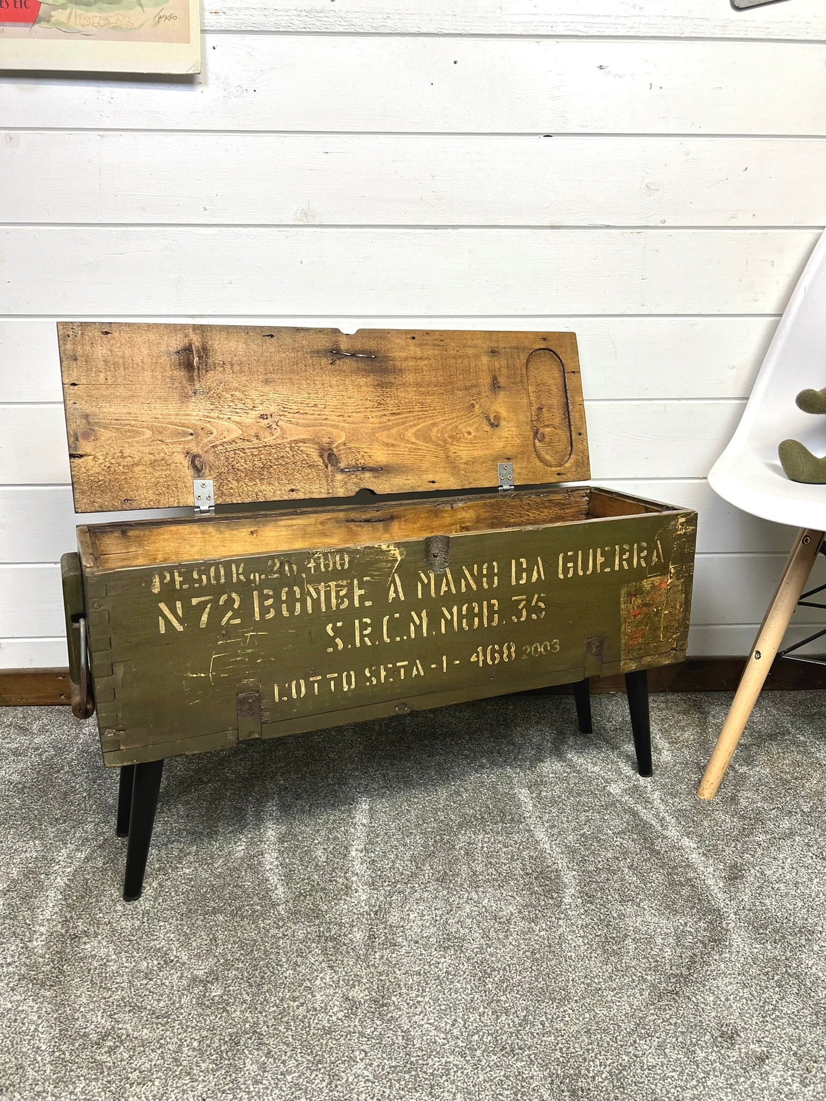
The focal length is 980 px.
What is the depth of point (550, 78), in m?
1.510
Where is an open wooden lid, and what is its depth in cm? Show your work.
Location: (313, 409)
Opposite edges: (66, 414), (582, 409)
Apparent size = sqrt((582 - 66)^2 + (414 - 409)^2) = 516 px
Actual size: about 77.6 cm
Depth = focal length * actual size / apparent size = 980 * 77.6 / 516 = 147.4 cm
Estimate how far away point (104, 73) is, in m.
1.448
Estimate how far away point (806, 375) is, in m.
1.559
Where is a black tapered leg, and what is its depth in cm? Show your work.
Location: (141, 825)
Opposite edges: (130, 901), (150, 761)
Apparent size = sqrt((150 - 130)^2 + (901 - 761)^2) = 141 px
Actual size: about 17.3 cm
Depth = focal length * actual size / apparent size = 980 * 17.3 / 141 = 120.2 cm
